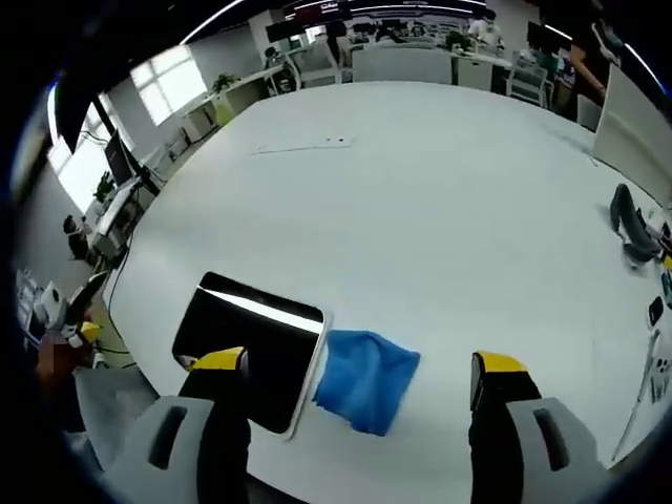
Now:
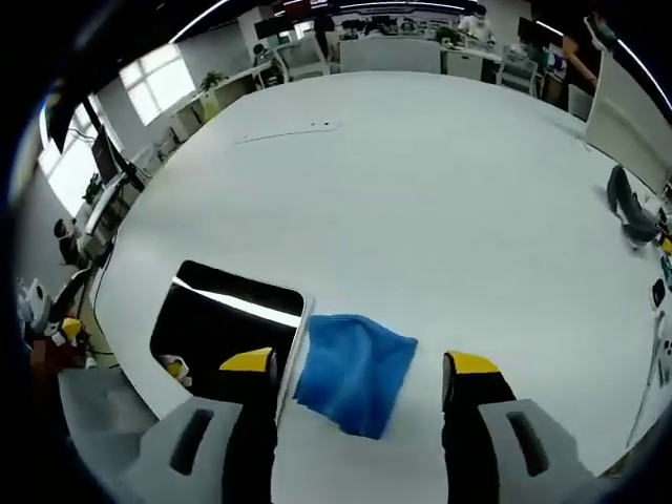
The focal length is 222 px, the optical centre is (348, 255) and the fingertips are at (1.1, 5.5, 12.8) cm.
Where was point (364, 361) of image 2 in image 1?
[374, 370]
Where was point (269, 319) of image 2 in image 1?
[295, 327]
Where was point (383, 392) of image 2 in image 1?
[389, 396]
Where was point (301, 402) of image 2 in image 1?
[320, 404]
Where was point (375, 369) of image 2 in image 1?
[382, 377]
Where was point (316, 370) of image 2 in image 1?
[333, 376]
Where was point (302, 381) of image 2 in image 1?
[321, 386]
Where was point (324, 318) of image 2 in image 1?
[341, 333]
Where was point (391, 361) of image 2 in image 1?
[396, 371]
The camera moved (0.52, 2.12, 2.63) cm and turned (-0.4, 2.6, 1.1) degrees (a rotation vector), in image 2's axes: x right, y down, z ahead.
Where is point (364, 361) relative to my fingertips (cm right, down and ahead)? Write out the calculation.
Match in image 1: (374, 370)
Lens distortion: small
Corrected for the turn = (374, 370) rotated by (0.4, -2.6, -1.1) degrees = (366, 367)
Shift in y = 367 - 361 = 6 px, too small to triangulate
Depth ≈ 15.3 cm
Right of the camera ≈ 1.3 cm
Down from the camera ≈ 7.9 cm
From the fingertips = (right, down, depth) - fingertips = (1.3, 7.9, 15.3) - (1.1, 5.5, 12.8) = (0.2, 2.4, 2.5) cm
Would closing now pinch that exact spot? no
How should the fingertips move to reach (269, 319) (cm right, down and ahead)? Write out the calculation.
Match in image 1: (295, 327)
Lens distortion: too large to triangulate
Depth ≈ 19.9 cm
Right of the camera ≈ -7.6 cm
Down from the camera ≈ 6.2 cm
From the fingertips = (right, down, depth) - fingertips = (-7.6, 6.2, 19.9) - (1.1, 5.5, 12.8) = (-8.7, 0.7, 7.1) cm
Would closing now pinch that exact spot? no
